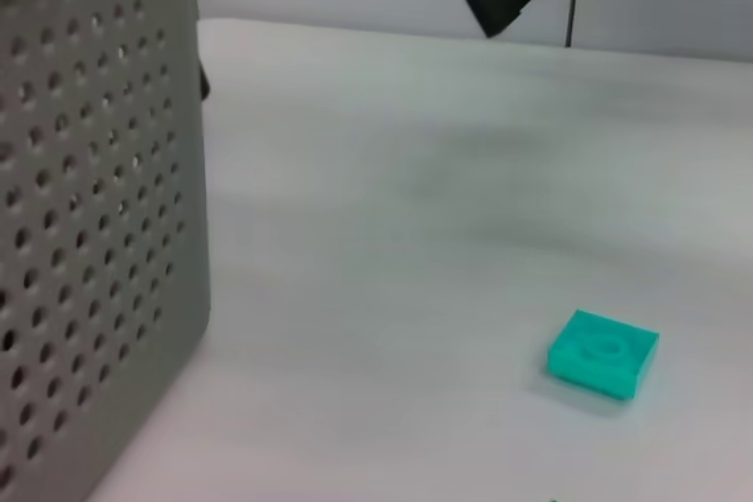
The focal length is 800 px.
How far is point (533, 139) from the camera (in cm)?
51.6
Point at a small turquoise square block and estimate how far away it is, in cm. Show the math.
Pixel: (603, 354)
Opposite edges: (558, 337), (646, 369)
Size in pixels = √((646 - 558)² + (369 - 337)²) = 94 px
True size ≈ 3.1 cm
Depth = focal length × true size / size in pixels = 800 × 3.1 / 94 = 26.4 cm
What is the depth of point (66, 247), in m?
0.20
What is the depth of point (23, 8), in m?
0.17
